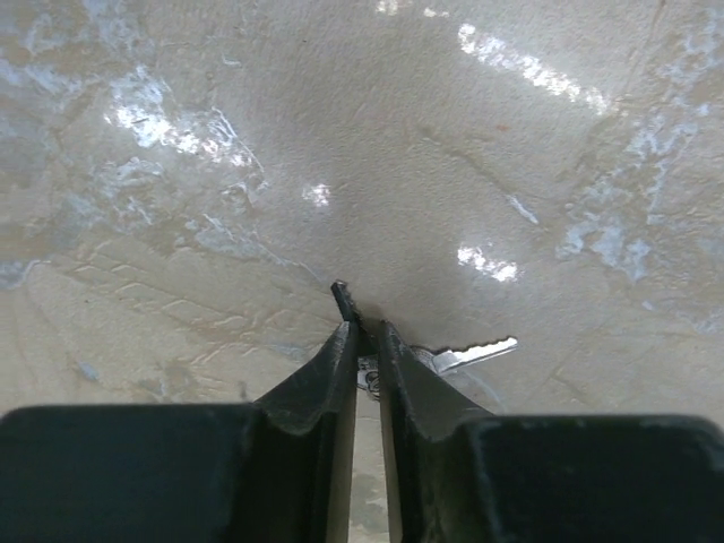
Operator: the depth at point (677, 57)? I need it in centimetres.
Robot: Approximately 11.3 centimetres.
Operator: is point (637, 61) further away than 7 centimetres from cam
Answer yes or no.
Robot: yes
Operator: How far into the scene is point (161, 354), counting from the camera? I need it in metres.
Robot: 0.164 metres, roughly.
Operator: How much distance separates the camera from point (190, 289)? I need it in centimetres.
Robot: 15.1 centimetres from the camera.
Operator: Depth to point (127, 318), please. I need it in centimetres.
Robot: It's about 15.8 centimetres away.
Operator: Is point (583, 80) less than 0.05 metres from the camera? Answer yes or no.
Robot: no
